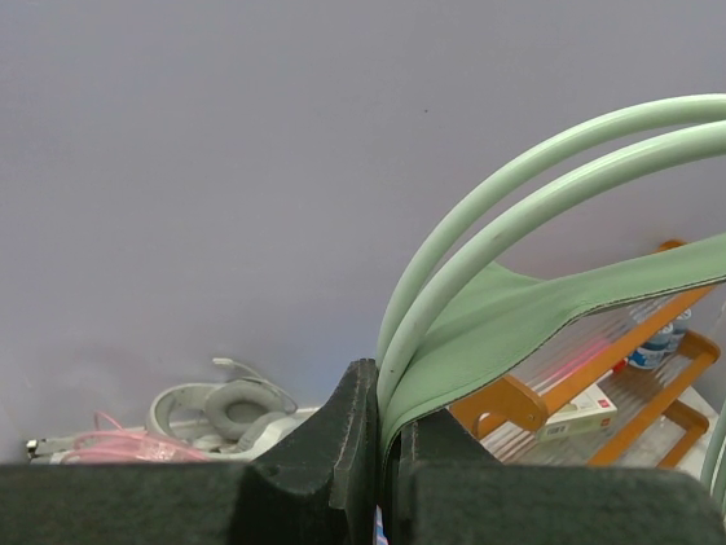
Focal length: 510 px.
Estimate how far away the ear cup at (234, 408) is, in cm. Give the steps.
Physical span ≈ 10.2 cm
Opposite edges: (211, 423), (270, 387)
Apparent span = √((270 − 211)² + (423 − 387)²) = 69 px
Distance = focal length × physical span ÷ apparent span = 510 × 10.2 ÷ 69 = 75.4 cm
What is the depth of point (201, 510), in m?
0.032
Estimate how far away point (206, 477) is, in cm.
3.3
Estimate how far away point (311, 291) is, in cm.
71.1
